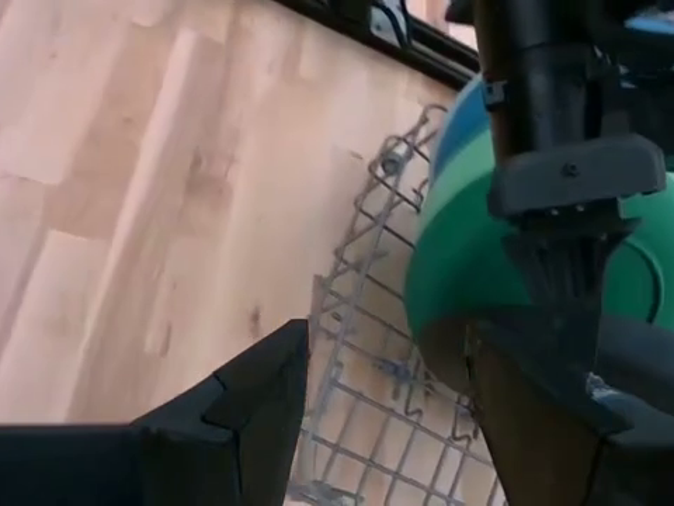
* **pixel of the rack:** <372, 366>
